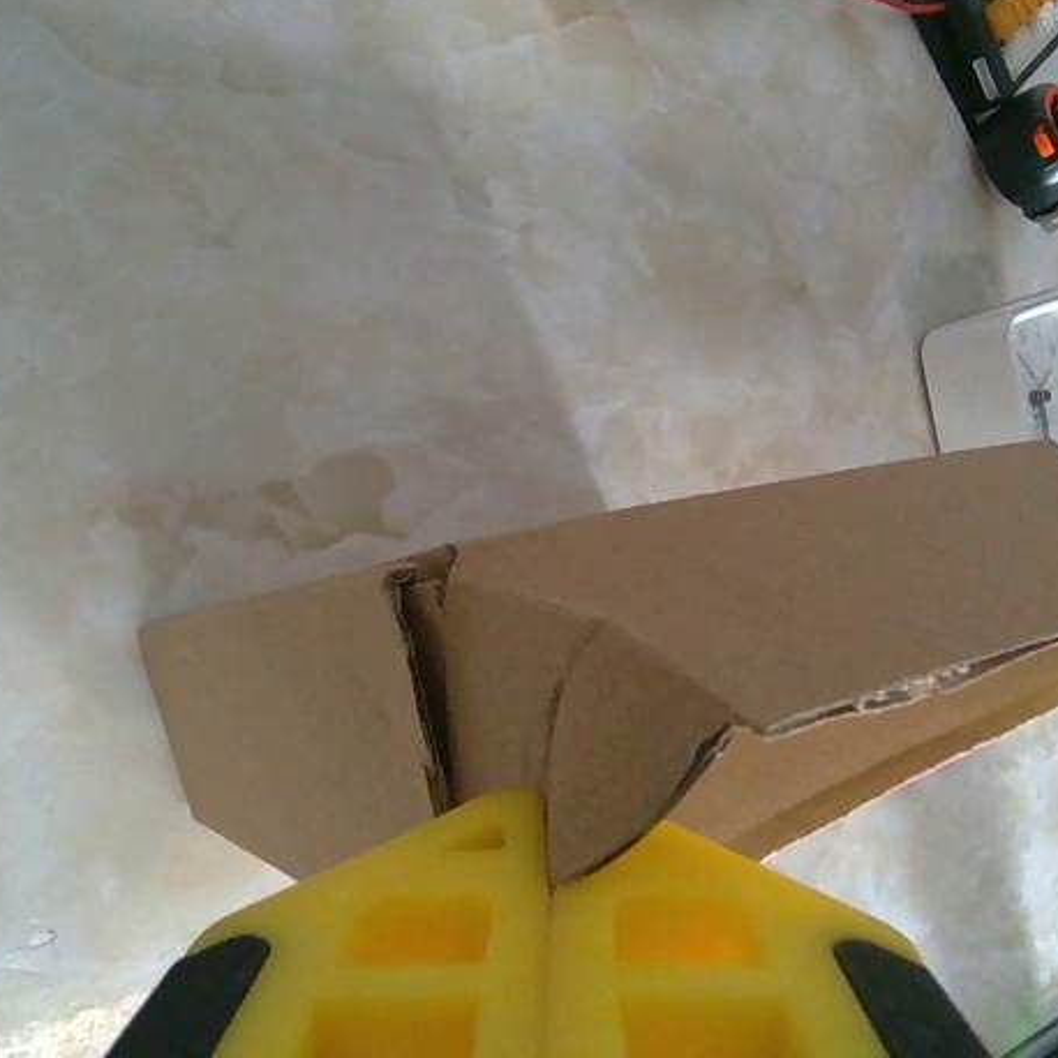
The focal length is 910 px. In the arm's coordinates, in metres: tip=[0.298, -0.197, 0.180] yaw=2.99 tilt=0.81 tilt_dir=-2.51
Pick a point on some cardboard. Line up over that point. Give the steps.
Cardboard: pixel (405, 698)
Spot straight below the gripper: (334, 761)
Offset right in the picture ≈ -0.001 m
Offset up in the picture ≈ 0.012 m
Picture right, in the arm's axes = (cos(yaw), sin(yaw)) = (cos(2.99), sin(2.99)) = (-0.989, 0.151)
Picture up, in the arm's axes = (-sin(yaw), cos(yaw)) = (-0.151, -0.989)
Move = offset right · picture right + offset up · picture up = -0.001 · (-0.989, 0.151) + 0.012 · (-0.151, -0.989) = (-0.001, -0.012) m
Goal = tip + move = (0.298, -0.197) + (-0.001, -0.012) = (0.297, -0.209) m
Length of the move = √((-0.001)² + (-0.012)²) = 0.012 m
Already lined up (within 0.02 m)? 0.012 < 0.02, so yes
